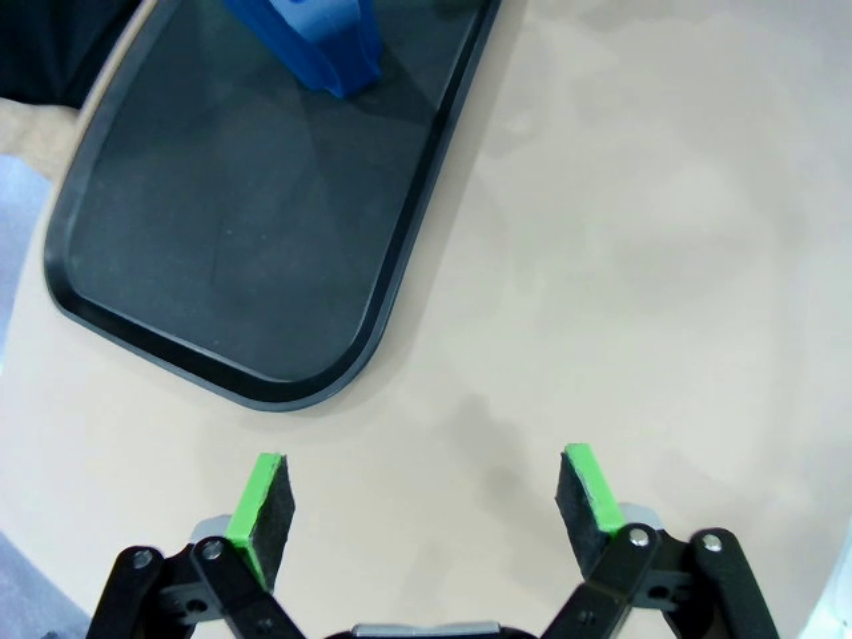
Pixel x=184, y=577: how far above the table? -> About 14.4 cm.
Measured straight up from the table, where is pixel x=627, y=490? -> About 0.0 cm.
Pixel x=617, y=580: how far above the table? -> About 13.8 cm.
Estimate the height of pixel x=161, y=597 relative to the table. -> About 15.0 cm.
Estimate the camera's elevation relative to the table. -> About 23.0 cm.
